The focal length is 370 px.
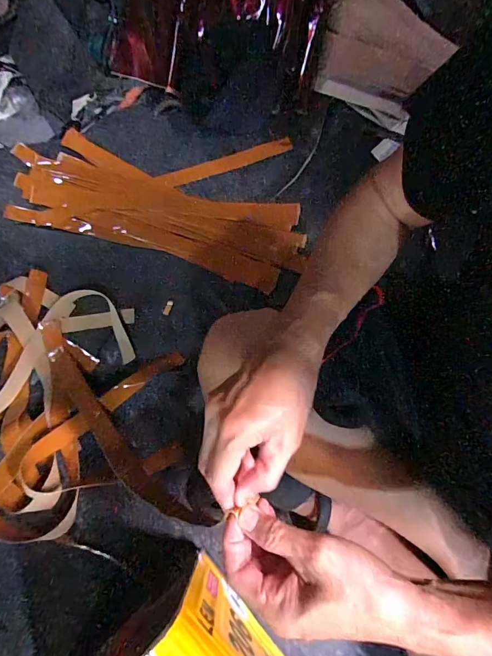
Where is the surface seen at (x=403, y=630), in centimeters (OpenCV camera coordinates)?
(10.1, 19.5, 24.8)

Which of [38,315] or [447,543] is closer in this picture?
[447,543]

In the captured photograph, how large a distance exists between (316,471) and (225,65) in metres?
0.730

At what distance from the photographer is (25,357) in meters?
0.568

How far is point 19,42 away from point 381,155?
2.641 feet

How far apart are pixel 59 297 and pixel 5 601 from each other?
411 millimetres

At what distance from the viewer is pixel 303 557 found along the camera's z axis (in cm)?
26.9

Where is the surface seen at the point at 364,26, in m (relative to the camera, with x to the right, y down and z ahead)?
(0.221, -0.564, 0.671)

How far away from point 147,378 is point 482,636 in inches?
17.69

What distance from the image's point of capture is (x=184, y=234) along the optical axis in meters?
0.651

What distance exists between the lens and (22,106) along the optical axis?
0.723m

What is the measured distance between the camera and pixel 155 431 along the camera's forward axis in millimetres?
523

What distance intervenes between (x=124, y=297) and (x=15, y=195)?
0.937ft

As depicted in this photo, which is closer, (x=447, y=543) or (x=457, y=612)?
(x=457, y=612)

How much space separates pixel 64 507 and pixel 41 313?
0.297 m

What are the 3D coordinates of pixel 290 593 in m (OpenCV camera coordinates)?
(0.031, 0.184, 0.266)

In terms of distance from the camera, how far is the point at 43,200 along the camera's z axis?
2.128ft

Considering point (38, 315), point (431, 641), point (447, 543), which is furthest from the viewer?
point (38, 315)

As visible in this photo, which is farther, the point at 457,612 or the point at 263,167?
the point at 263,167

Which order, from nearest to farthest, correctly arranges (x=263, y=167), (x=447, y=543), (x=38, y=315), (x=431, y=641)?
1. (x=431, y=641)
2. (x=447, y=543)
3. (x=38, y=315)
4. (x=263, y=167)

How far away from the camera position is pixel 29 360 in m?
0.569

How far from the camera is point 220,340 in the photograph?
35.8cm

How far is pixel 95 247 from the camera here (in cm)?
63.9
